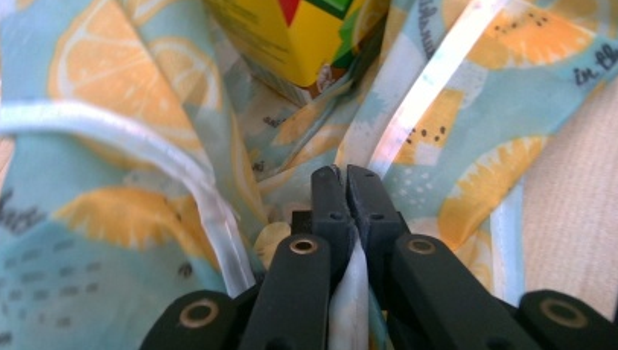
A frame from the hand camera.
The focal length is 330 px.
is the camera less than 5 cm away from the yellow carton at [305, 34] No
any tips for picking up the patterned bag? Grip the edge trim, lift gently
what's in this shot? A black gripper is at the pale edging of a light blue, fruit-print fabric bag with a yellow, red and green box inside.
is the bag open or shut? It's open.
